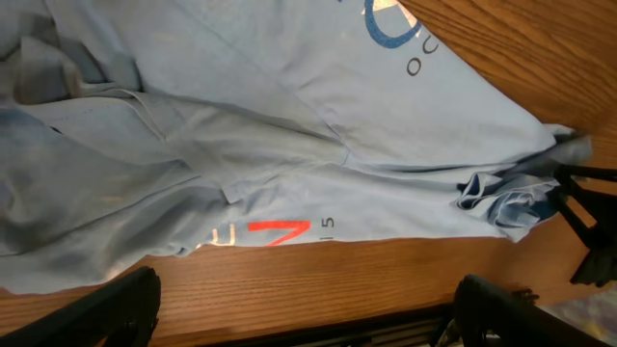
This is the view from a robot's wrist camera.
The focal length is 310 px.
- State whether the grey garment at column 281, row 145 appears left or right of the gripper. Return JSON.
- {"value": "left"}
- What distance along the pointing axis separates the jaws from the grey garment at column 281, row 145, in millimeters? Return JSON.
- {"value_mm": 140}
